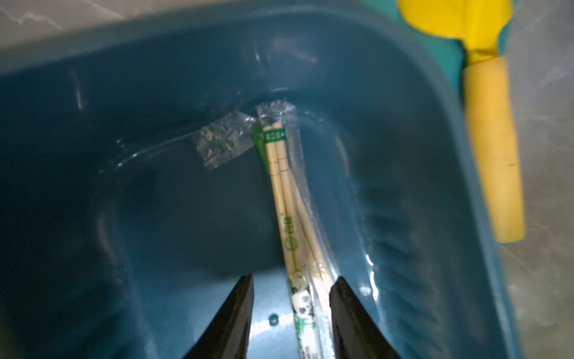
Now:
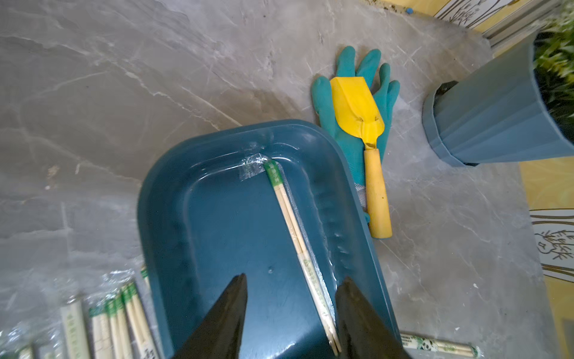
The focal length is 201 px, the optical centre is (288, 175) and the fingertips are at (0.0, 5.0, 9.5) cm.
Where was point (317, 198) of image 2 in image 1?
[363, 196]
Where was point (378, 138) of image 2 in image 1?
[502, 34]
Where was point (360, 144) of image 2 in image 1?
[457, 54]
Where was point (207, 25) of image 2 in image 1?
out of view
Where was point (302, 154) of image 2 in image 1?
[331, 103]
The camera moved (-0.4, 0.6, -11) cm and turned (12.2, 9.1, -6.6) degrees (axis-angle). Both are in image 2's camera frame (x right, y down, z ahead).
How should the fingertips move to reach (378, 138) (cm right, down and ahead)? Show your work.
Same point in image 1: (502, 34)
Lens distortion: small
Without the rotation = (502, 34) rotated by (-12.2, -9.1, 6.6) degrees = (437, 121)
Shift in x = 437 − 378 = 59 px
Pixels from centre = 437 − 288 = 149 px
Depth = (focal length × move right − pixels from centre × move ahead) ÷ shift = (201 × (-0.4) − 149 × (-11)) ÷ 59 = (-80.4 − (-1639)) ÷ 59 = 1558.6 ÷ 59 = 26.4 cm
Right of the camera ≈ 11.9 cm
Down from the camera ≈ -4.4 cm
From the fingertips = (right, down, depth) − fingertips = (11.9, -4.4, 26.4) − (0.0, 5.0, 9.5) = (11.9, -9.4, 16.9) cm
Would closing now pinch that exact spot? no
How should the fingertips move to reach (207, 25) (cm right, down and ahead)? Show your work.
Same point in image 1: out of view, so can't triangulate
Depth by eye ≈ 23.0 cm
Right of the camera ≈ -9.2 cm
Down from the camera ≈ -16.0 cm
From the fingertips = (right, down, depth) − fingertips = (-9.2, -16.0, 23.0) − (0.0, 5.0, 9.5) = (-9.2, -21.0, 13.5) cm
Would closing now pinch that exact spot? no
